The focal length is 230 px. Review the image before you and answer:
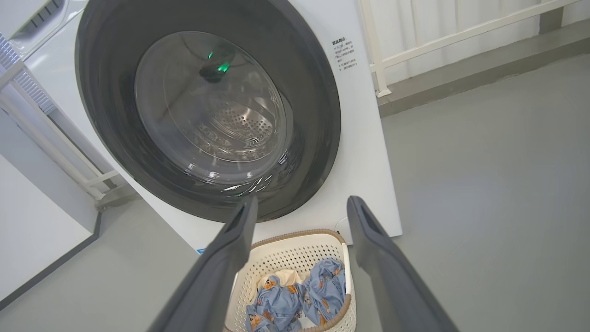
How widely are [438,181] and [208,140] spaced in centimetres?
65.5

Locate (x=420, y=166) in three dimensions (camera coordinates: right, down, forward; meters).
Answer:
(0.424, 0.009, 0.767)

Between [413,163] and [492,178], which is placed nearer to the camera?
[492,178]

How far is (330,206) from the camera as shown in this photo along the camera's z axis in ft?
1.739

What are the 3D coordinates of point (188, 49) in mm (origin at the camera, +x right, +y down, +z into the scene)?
(-177, -191, 379)

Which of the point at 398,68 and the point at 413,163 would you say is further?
the point at 398,68

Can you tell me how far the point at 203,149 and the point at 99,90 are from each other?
20.7 centimetres

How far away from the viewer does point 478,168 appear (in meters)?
0.661

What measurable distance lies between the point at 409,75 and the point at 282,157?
3.688ft

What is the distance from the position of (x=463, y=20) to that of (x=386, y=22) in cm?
35.3

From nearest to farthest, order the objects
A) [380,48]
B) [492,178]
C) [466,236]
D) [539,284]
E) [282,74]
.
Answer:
[282,74], [539,284], [466,236], [492,178], [380,48]

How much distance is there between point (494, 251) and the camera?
47.0 centimetres

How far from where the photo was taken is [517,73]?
0.987 metres

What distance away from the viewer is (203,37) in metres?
0.358

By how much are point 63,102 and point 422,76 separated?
141.1 centimetres

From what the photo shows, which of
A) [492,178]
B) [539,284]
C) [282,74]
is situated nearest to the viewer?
[282,74]

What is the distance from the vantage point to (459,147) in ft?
2.510

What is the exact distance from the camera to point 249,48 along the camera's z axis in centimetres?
32.9

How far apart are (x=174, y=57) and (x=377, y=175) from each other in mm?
439

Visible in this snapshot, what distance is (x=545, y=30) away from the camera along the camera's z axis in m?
1.059

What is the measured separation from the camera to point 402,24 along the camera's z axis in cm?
105.5

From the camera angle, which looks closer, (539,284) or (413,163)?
(539,284)

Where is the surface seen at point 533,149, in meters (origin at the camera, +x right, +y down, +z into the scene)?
(0.694, -0.043, 0.633)
